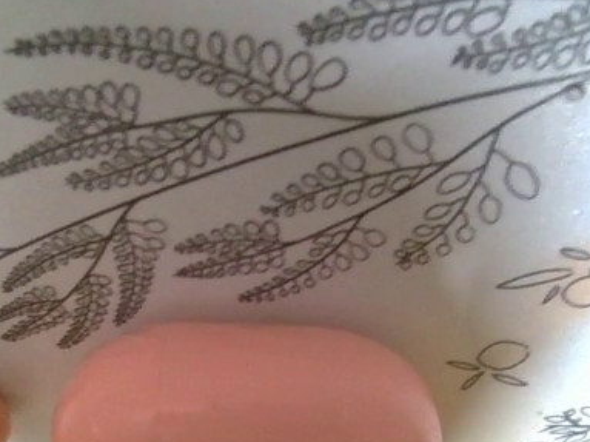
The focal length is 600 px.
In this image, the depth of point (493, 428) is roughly three inches.
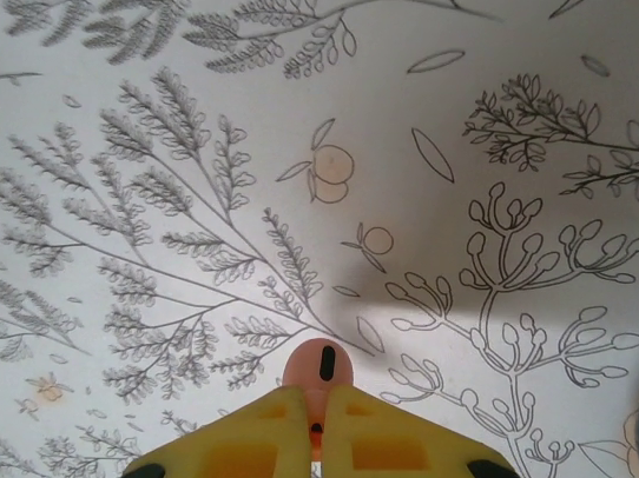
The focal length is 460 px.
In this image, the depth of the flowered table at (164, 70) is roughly four inches.
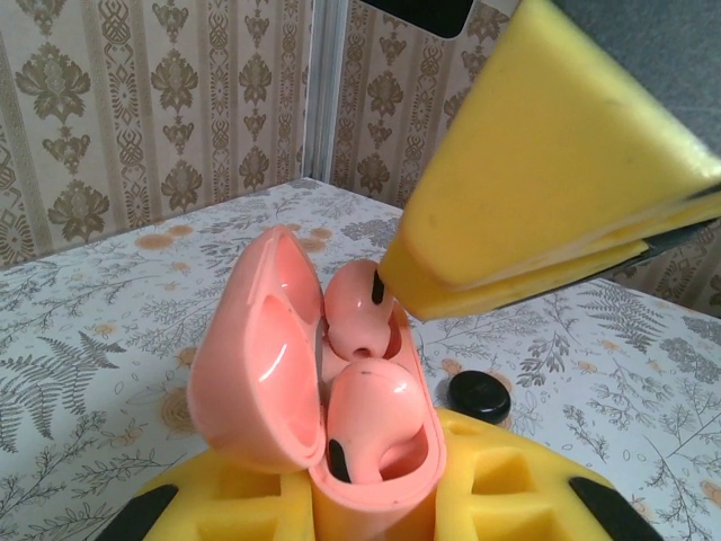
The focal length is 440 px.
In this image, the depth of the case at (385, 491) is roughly two inches.
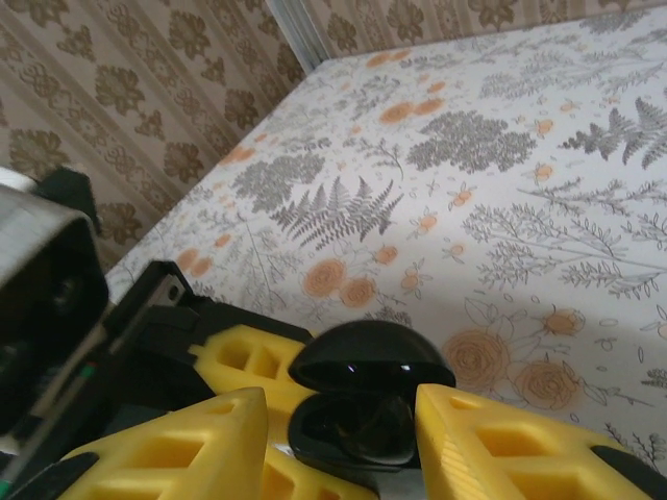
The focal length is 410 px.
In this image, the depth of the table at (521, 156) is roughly thirteen inches.
